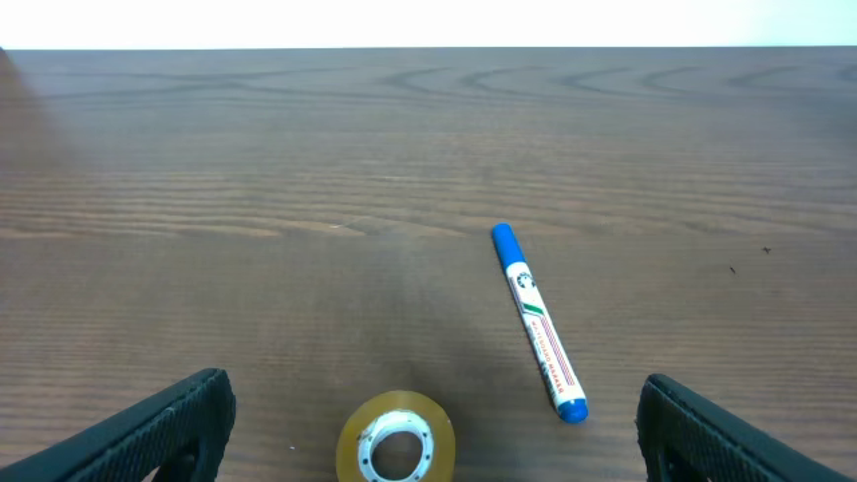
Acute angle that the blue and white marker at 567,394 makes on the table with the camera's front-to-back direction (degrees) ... 9
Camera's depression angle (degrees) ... 46
